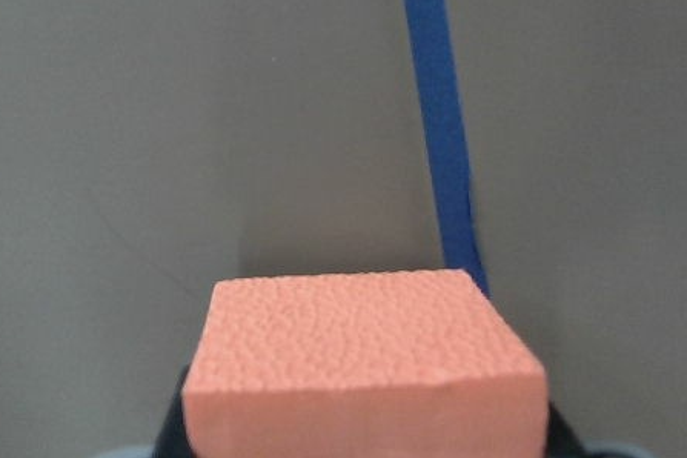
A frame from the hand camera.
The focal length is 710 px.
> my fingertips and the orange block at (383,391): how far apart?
It measures 0.043 metres.
